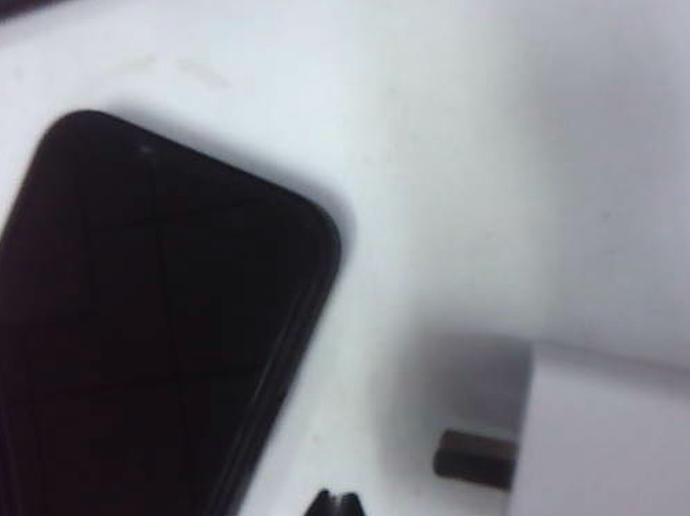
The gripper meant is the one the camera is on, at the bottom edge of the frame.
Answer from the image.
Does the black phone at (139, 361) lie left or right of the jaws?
Left for the black phone at (139, 361).

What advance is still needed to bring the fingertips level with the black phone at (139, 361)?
Roughly 0.056 m.

